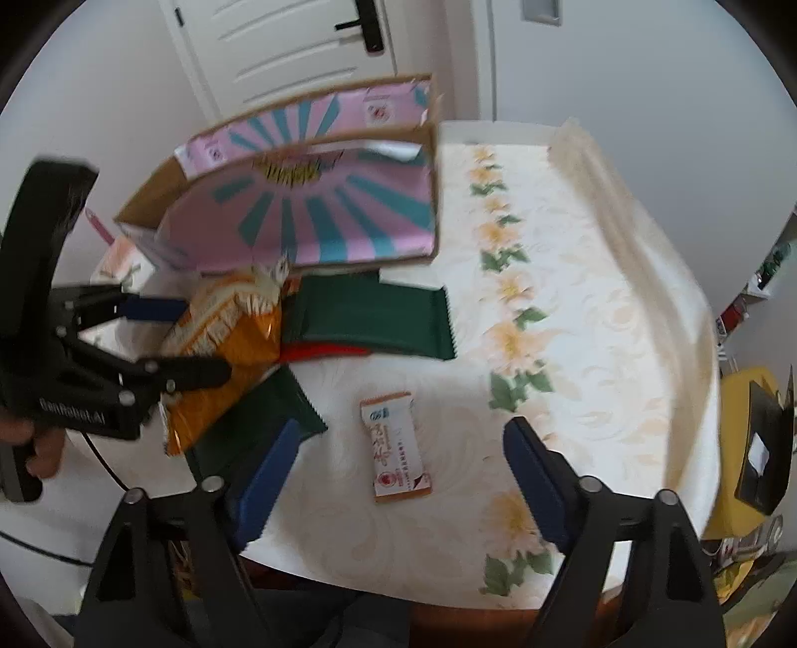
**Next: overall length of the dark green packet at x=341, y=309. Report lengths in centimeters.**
Best guess, 9 centimeters.

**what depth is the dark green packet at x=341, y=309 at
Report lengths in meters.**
I'd say 0.17 meters.

